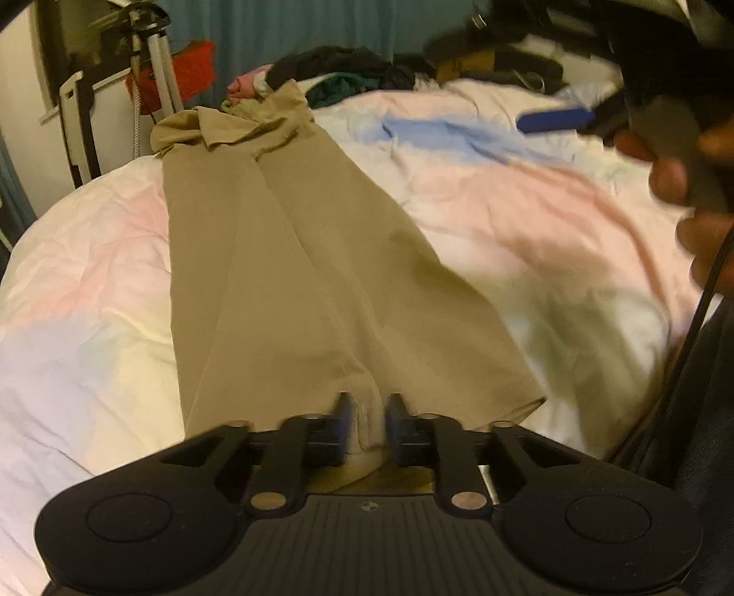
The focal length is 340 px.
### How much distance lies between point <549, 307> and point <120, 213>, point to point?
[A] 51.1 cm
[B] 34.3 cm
[A]

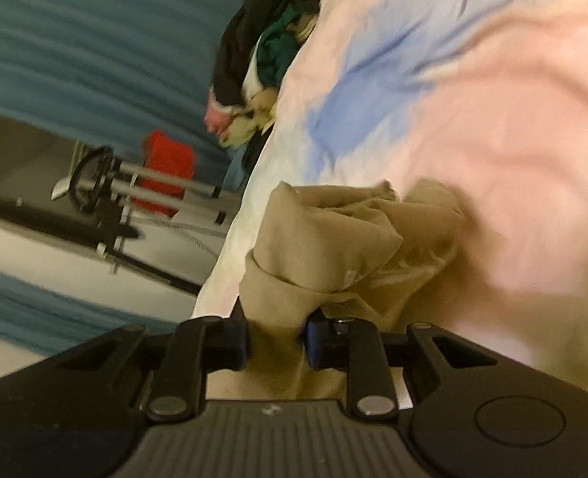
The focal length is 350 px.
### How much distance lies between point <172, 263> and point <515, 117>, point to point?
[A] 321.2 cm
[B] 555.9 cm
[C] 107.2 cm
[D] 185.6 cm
[D]

